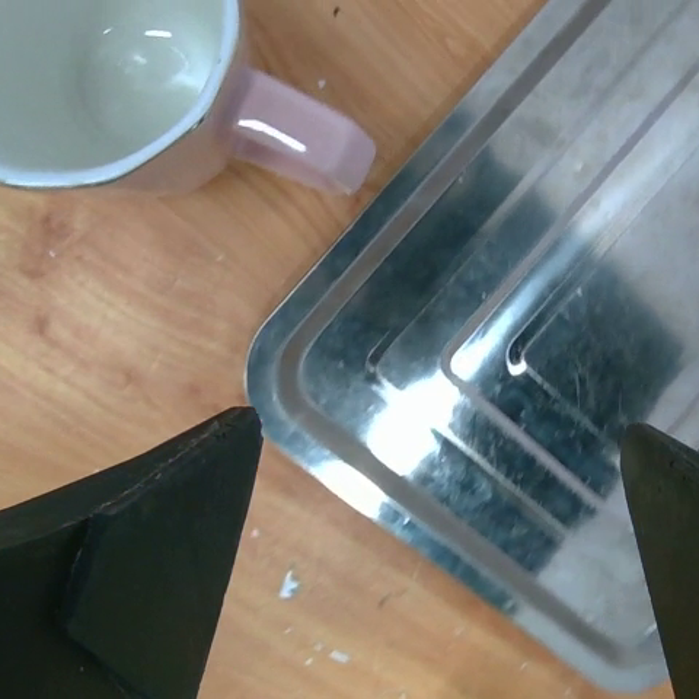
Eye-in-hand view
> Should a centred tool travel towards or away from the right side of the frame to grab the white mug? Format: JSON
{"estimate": "away from"}
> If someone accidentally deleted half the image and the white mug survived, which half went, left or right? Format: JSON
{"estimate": "right"}
